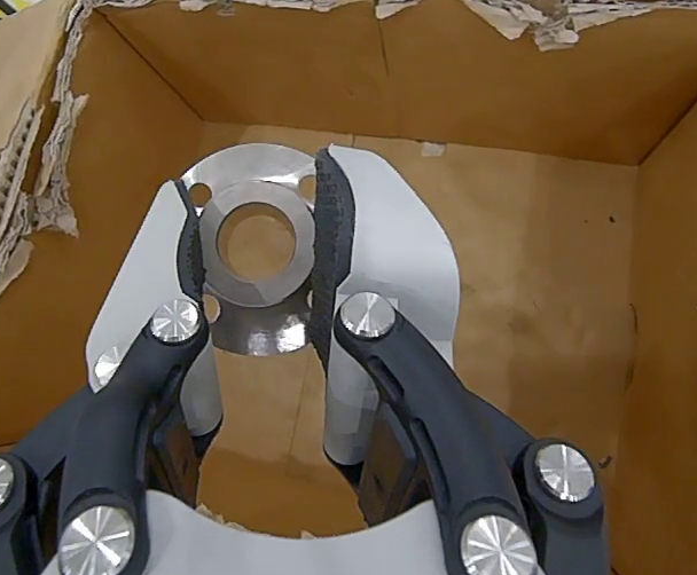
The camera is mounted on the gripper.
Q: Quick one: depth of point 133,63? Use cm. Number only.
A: 29.7
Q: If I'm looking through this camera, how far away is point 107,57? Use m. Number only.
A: 0.276
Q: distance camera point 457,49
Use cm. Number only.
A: 25.0
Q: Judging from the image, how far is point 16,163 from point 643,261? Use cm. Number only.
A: 33.1
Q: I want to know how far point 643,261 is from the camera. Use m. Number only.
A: 0.312
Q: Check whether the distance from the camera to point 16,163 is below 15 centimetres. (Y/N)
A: N.
